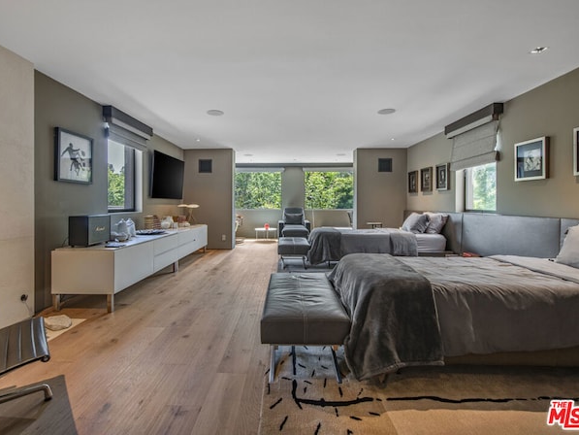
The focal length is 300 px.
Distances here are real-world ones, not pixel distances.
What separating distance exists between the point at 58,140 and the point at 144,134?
1.80 meters

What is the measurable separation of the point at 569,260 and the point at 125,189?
5.50 metres

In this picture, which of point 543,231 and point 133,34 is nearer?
point 133,34

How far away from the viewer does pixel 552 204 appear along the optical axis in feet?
10.3

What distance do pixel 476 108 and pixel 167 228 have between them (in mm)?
5164

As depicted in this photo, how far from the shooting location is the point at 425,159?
608 centimetres

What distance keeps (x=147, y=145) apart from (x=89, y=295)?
281 cm

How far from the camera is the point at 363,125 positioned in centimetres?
501

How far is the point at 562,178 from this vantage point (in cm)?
306

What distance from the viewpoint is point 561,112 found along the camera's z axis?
3.06 meters

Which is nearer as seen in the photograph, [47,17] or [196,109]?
[47,17]

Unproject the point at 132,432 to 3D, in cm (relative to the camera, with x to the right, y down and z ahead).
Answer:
(-75, 102, 141)

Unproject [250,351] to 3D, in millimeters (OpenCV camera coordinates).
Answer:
(-292, 1001, 2231)

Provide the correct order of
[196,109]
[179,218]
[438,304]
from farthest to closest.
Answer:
[179,218] > [196,109] > [438,304]

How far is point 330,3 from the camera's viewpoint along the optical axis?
1978mm

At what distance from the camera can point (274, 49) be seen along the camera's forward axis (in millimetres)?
2550

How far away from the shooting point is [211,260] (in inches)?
227

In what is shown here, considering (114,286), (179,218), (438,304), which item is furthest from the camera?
(179,218)

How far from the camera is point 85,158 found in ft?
11.9

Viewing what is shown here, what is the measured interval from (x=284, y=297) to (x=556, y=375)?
1796 mm

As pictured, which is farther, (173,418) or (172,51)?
(172,51)

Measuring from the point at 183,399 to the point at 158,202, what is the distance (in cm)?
462

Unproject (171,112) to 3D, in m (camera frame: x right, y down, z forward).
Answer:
(-1.69, -1.50, 4.24)
